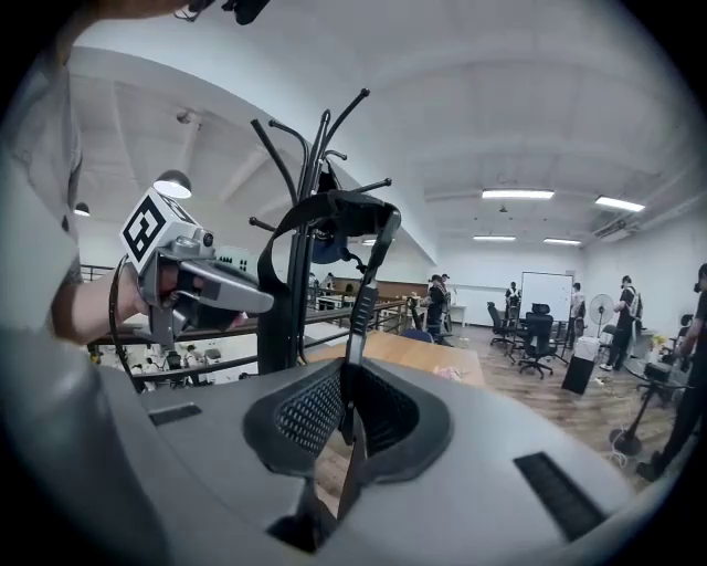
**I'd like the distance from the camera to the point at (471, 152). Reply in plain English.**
That's 1.971 m.

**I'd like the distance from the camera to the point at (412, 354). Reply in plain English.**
I'd estimate 1.112 m.

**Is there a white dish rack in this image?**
nope

